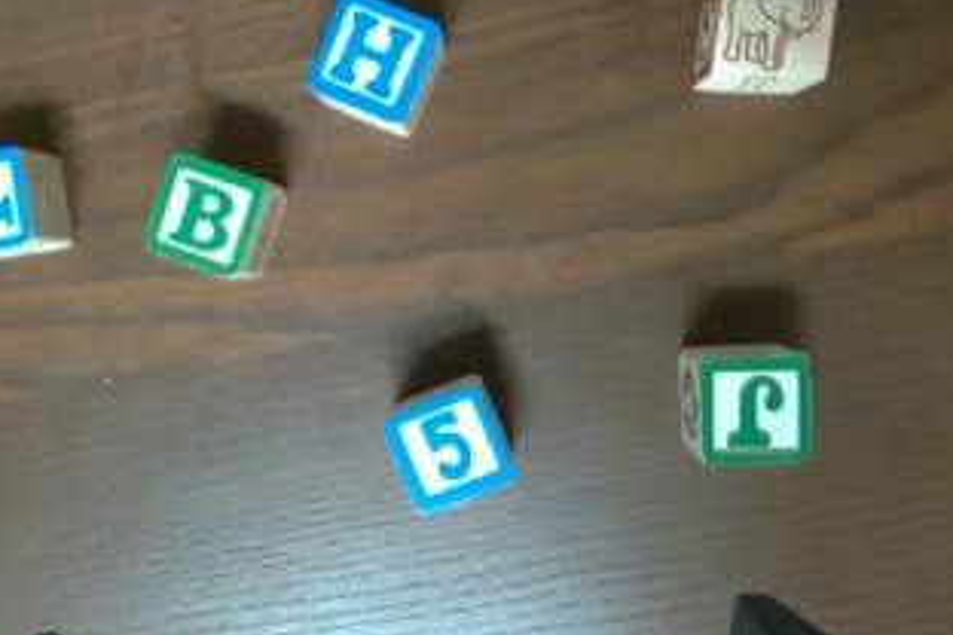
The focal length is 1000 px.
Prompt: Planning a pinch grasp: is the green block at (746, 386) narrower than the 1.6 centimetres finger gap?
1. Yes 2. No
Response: 2

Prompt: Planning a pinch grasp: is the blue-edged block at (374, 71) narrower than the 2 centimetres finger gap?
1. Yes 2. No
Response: 2

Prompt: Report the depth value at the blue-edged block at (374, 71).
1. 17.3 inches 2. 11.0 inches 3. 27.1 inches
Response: 2

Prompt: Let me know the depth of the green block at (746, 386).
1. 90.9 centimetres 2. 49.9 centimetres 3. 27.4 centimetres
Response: 3

